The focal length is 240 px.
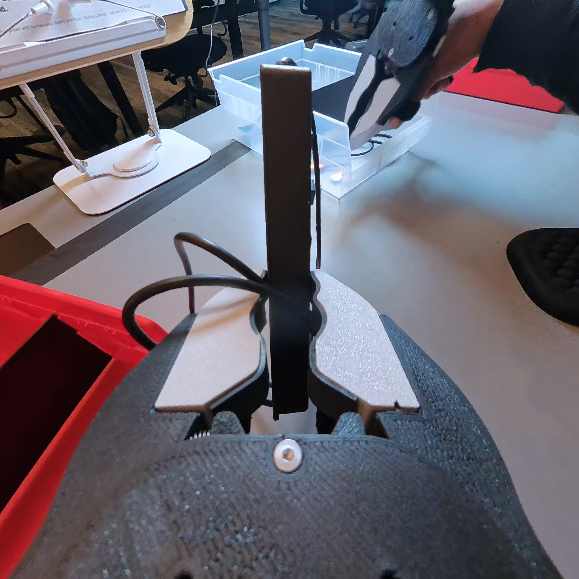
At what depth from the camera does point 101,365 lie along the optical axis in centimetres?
22.2

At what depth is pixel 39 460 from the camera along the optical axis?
182mm

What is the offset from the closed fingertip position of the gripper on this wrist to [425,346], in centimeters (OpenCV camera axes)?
(13.1, 6.3, 8.9)

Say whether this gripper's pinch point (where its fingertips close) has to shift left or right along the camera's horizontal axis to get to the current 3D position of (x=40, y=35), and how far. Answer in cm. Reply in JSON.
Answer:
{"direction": "left", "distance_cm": 25.8}

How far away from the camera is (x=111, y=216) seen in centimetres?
35.0

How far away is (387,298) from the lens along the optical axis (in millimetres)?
263

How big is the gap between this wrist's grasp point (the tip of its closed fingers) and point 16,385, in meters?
0.195

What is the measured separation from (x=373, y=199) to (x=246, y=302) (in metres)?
0.322

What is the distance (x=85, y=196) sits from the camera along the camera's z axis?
37.1 cm

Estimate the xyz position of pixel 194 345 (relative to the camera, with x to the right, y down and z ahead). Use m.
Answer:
(-0.031, 0.018, 0.080)

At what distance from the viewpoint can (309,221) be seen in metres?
0.109

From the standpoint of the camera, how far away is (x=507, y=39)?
24.7 centimetres

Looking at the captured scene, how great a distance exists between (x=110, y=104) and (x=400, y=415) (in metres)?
3.086

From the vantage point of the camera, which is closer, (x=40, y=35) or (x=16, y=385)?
(x=16, y=385)

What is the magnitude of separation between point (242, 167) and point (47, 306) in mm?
337

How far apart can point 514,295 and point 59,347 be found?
1.378 ft

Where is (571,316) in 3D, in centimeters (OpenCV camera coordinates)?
(27.1, 2.6, 23.4)

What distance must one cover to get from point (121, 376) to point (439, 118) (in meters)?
0.677

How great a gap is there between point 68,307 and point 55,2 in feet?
1.116

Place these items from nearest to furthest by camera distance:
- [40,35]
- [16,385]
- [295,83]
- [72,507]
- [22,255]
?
[72,507] → [295,83] → [16,385] → [40,35] → [22,255]

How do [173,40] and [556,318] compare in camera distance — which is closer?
[556,318]

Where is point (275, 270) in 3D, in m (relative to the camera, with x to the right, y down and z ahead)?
(-0.007, -0.009, 0.112)

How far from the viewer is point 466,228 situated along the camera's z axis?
317mm

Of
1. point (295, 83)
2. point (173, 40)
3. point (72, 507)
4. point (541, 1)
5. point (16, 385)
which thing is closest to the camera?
point (72, 507)

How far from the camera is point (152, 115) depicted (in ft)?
1.358

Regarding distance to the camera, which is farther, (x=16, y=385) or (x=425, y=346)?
(x=425, y=346)

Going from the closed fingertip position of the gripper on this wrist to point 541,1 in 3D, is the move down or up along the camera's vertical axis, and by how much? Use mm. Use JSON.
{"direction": "up", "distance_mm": 253}
